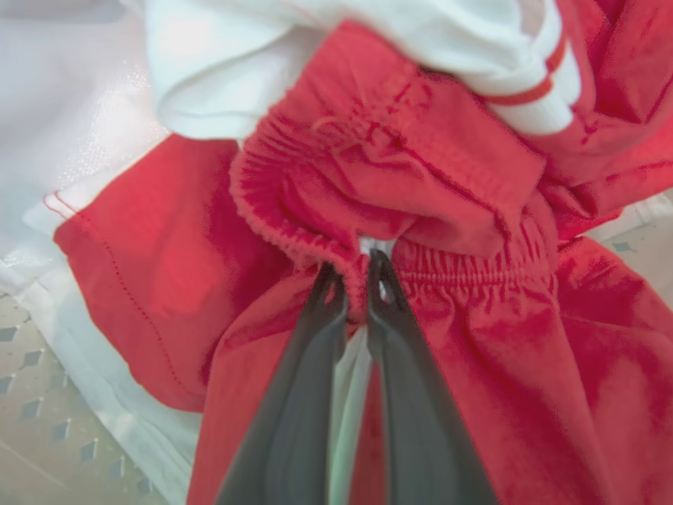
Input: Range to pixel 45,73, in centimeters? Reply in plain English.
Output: The range from the camera to pixel 45,73 is 11.4 centimeters.
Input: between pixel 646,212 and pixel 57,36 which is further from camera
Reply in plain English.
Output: Ranking pixel 646,212 and pixel 57,36 by depth, the farther comes out as pixel 646,212.
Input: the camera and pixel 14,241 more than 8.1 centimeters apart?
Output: yes
